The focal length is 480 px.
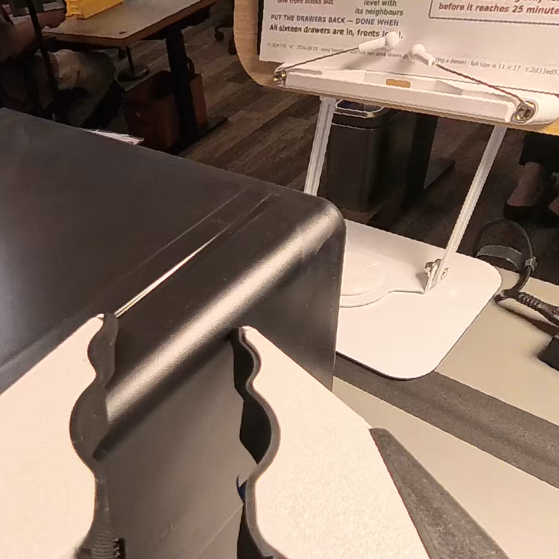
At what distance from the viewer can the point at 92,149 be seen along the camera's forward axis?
249mm

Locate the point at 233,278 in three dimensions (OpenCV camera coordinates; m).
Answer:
(-0.017, 0.001, 0.163)

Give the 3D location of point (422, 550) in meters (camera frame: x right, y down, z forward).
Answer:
(0.021, 0.041, 0.071)

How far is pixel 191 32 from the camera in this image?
4.476m

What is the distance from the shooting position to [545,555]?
0.293m

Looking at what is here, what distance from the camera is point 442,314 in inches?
17.68

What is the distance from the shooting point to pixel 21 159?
247 mm

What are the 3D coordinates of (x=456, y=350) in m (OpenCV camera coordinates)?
(0.136, 0.063, 0.421)

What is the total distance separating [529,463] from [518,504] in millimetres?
33

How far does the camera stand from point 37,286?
16.4 centimetres

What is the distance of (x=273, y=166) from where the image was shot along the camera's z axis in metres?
2.553

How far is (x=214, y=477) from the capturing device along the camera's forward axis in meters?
0.181

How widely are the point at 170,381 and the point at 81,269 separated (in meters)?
0.063

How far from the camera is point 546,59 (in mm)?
360

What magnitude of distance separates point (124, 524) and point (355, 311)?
0.339m
